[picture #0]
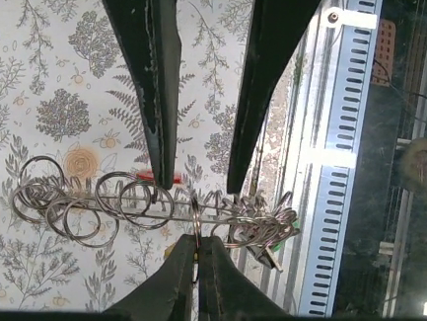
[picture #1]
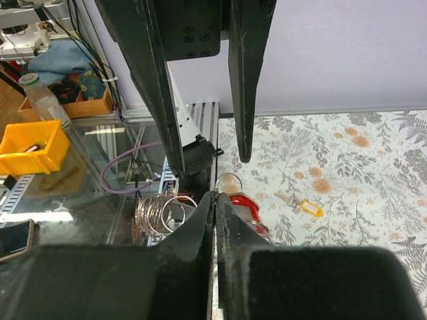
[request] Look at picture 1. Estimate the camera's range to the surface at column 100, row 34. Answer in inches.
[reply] It's roughly 26.9 inches from the lens.
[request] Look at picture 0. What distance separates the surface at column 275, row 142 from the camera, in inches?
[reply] The depth is 17.7 inches.
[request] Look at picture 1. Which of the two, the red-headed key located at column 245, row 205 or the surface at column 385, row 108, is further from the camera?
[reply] The surface at column 385, row 108 is further.
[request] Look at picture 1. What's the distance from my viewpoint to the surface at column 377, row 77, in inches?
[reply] Roughly 29.3 inches.
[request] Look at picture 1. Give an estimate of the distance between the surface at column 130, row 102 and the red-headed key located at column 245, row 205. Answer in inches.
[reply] I get 19.7 inches.
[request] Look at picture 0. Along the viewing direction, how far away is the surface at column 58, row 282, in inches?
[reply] Maybe 16.9 inches.
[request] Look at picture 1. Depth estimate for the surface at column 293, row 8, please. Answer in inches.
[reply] The camera is 24.5 inches from the surface at column 293, row 8.
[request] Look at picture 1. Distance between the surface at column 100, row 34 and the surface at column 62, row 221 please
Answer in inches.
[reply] It's about 18.0 inches.
